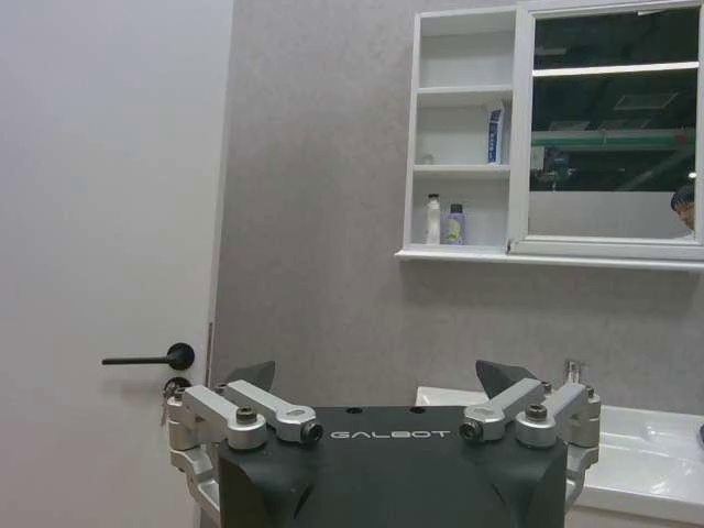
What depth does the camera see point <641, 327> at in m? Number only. 1.120
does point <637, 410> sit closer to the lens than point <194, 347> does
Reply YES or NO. NO
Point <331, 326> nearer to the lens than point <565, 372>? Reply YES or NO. NO
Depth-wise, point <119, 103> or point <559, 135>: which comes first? point <119, 103>
